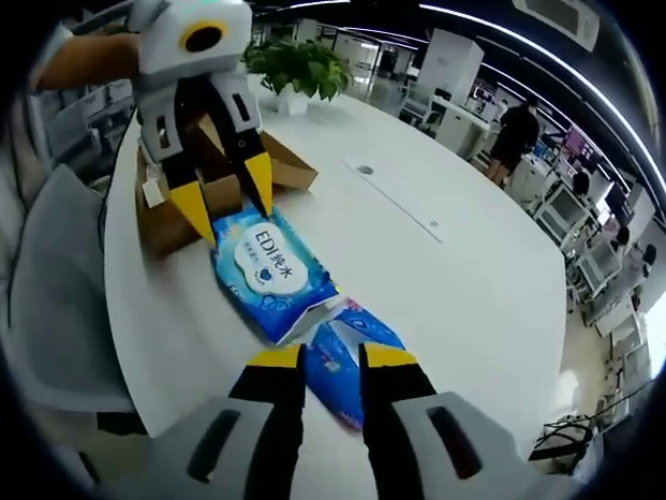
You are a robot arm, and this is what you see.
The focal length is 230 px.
i need the depth for the surface at <486, 369>
I need it in inches.
=> Measured from the camera, the surface at <486, 369> is 10.1 inches away.
Please tell me the depth of the surface at <289, 206> as seen from the camera. I need it in inches.
=> The z-distance from the camera to the surface at <289, 206> is 15.5 inches.
At what distance from the camera does the surface at <173, 195> appear, in inches?
=> The camera sees the surface at <173, 195> at a depth of 4.6 inches.
So which is further, the surface at <358, 57> or the surface at <500, 132>?
=> Looking at the surface at <358, 57> and the surface at <500, 132>, the one further back is the surface at <358, 57>.
What depth does the camera see the surface at <206, 125> at, in inches?
=> The surface at <206, 125> appears at a camera distance of 16.4 inches.
In three-dimensional space, how far apart are the surface at <173, 195> and the surface at <358, 57>, in inches?
=> Measured point to point, the surface at <173, 195> and the surface at <358, 57> are 266.0 inches apart.
